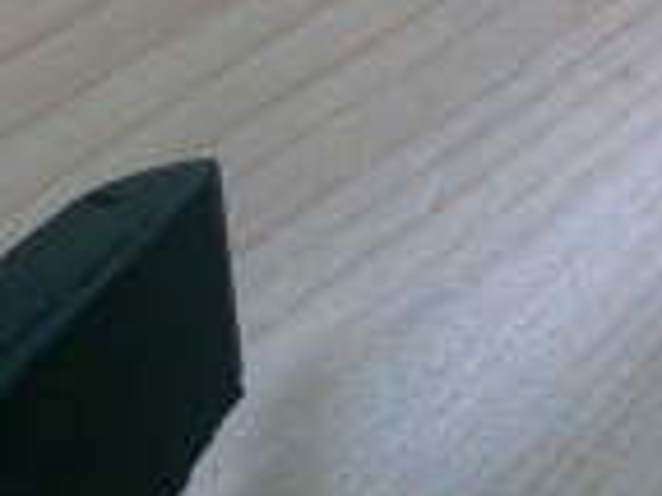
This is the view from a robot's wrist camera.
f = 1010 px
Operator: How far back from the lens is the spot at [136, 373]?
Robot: 8 cm or so.
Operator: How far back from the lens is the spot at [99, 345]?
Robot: 8 cm or so.
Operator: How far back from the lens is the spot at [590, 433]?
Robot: 12 cm or so.
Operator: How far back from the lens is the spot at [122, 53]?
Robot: 15 cm or so.
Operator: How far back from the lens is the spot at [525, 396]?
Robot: 12 cm or so.
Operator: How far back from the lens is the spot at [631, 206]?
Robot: 13 cm or so.
